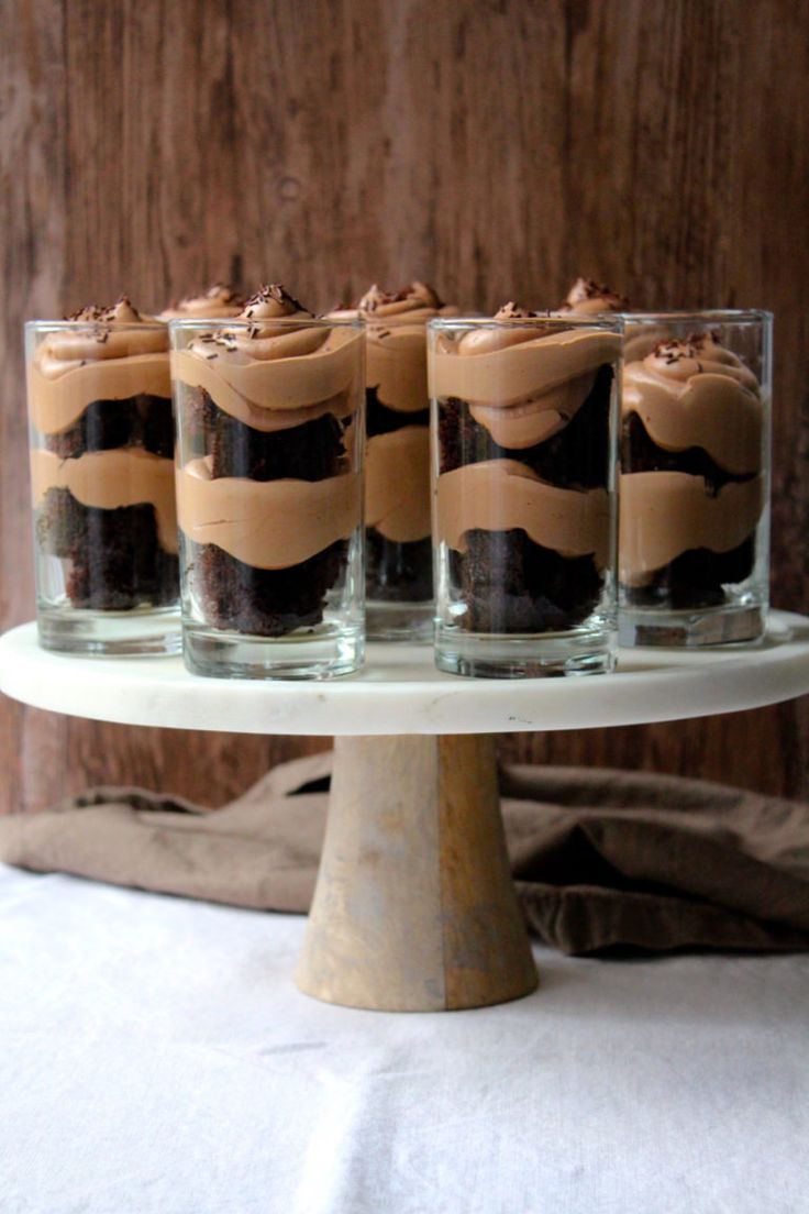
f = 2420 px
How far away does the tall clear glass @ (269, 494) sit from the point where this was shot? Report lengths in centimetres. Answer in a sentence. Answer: I'd say 64.6 cm.
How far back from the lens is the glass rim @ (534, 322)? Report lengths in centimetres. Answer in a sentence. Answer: The glass rim @ (534, 322) sits about 64.4 cm away.
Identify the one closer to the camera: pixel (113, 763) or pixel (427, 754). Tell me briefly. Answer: Closer: pixel (427, 754)
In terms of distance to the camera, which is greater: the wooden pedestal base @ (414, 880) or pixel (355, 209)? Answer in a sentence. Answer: Pixel (355, 209), it's more distant.
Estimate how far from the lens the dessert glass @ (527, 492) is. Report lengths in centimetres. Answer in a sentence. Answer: The dessert glass @ (527, 492) sits about 64.9 cm away.
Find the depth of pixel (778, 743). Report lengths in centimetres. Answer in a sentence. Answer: It's 94.4 cm away.
